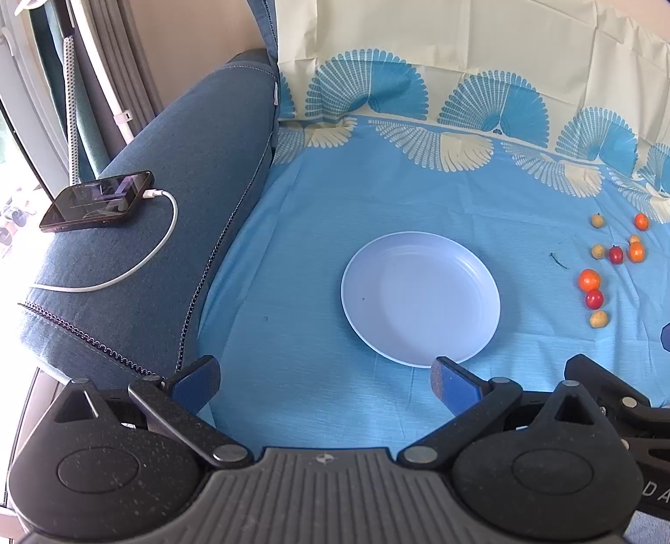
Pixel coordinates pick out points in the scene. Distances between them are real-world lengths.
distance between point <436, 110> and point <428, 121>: 1.2 inches.
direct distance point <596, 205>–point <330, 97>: 22.9 inches.
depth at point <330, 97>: 22.9 inches.
